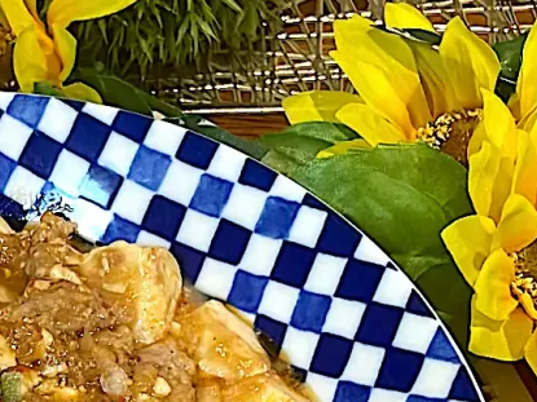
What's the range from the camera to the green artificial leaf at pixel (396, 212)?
Approximately 23.3 in.

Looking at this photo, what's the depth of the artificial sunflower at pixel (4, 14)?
Approximately 24.7 in.

